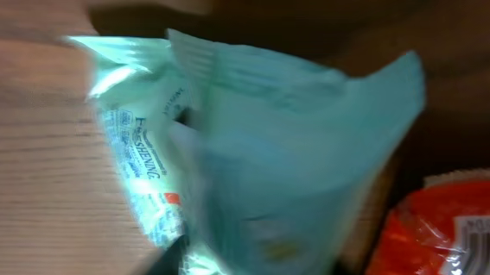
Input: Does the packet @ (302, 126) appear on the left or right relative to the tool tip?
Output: Right.
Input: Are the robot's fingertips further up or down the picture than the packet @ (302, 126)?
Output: Down.
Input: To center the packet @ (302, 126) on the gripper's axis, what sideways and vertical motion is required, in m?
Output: Right: 0.021 meters and up: 0.042 meters.
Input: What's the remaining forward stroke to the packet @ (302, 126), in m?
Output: 0.013 meters.
